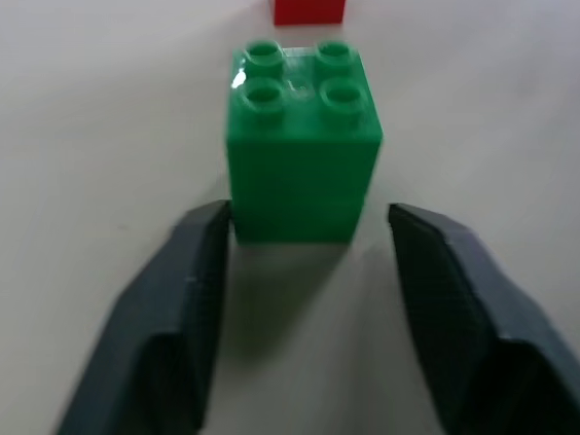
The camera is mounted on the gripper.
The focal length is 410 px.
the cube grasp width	31 millimetres
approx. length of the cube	49 millimetres
